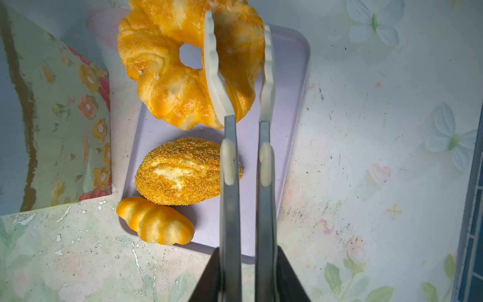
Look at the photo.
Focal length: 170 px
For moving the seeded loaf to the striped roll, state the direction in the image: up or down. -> Down.
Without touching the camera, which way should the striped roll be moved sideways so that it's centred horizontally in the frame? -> Right.
